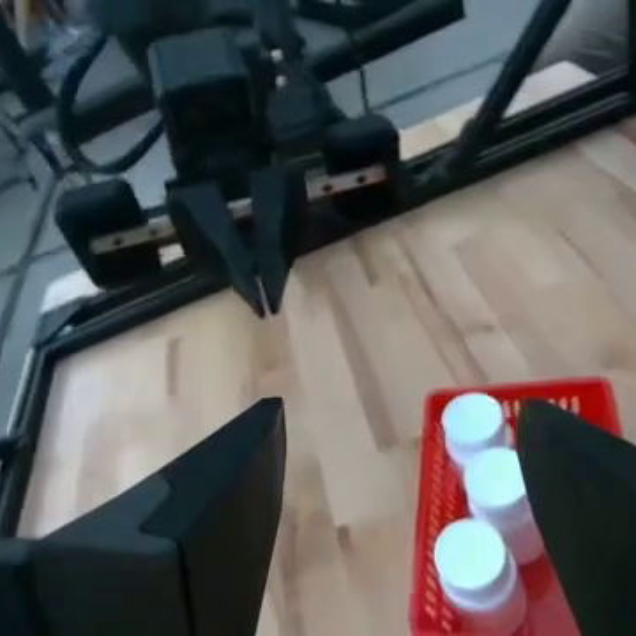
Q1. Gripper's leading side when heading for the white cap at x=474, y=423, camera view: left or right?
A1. Right

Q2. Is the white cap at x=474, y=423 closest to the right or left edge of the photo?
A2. Right

